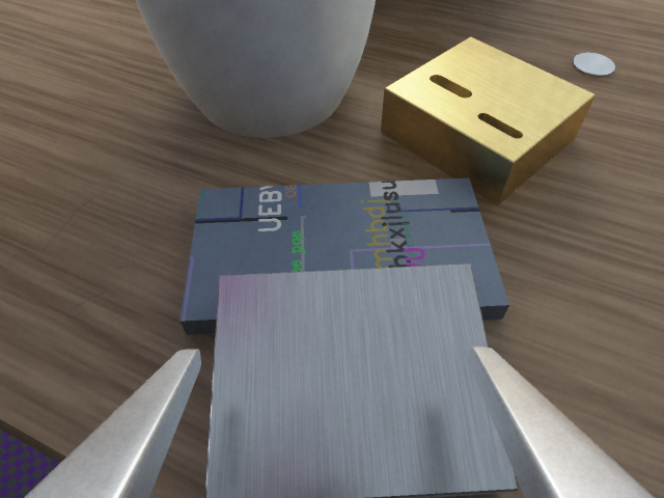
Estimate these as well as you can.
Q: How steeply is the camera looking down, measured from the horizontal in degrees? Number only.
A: 52
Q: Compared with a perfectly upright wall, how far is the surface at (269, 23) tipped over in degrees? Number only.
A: 3
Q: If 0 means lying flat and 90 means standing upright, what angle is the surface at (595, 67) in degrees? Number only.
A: 0
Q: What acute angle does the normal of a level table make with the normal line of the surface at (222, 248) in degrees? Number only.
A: 0
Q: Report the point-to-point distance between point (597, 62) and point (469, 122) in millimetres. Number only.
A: 136
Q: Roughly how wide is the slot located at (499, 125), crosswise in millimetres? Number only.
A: 6
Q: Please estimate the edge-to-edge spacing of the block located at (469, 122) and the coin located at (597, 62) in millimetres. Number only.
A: 57
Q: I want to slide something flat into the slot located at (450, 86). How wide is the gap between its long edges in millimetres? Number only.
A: 8
